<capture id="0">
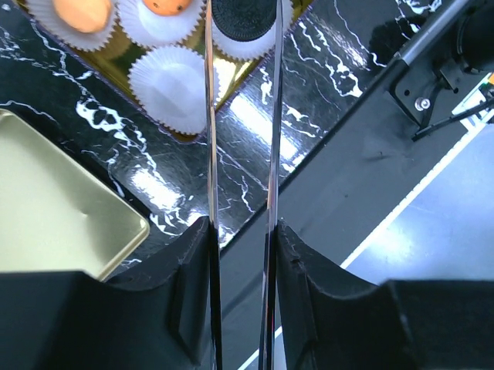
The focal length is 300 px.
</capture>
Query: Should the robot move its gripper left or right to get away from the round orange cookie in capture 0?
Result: Right.
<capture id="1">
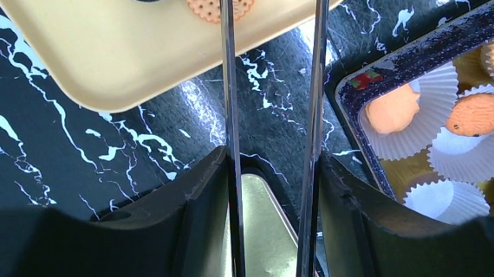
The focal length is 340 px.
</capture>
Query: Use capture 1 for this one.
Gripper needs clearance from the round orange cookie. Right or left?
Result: Left.
